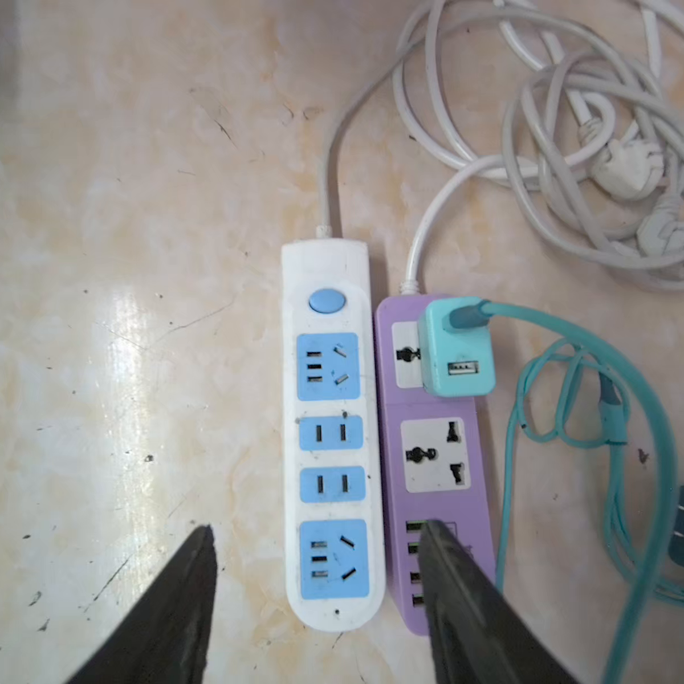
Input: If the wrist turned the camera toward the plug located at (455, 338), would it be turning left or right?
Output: Right.
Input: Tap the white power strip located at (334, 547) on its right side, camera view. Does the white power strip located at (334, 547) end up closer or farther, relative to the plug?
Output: Farther.
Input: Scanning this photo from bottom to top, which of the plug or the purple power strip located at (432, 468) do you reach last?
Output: The plug.
